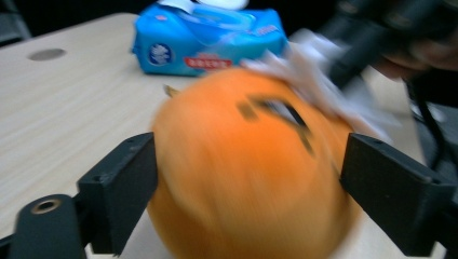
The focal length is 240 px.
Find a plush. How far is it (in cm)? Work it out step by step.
Location: (250, 201)
Endpoints: (158, 163), (341, 163)
Size in the image = 341 - 158 = 183 px
True size ≈ 7.4 cm
Distance = focal length * true size / size in the image = 240 * 7.4 / 183 = 9.7 cm
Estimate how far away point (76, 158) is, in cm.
20.5
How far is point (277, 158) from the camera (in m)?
0.095
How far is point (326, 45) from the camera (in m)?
0.113
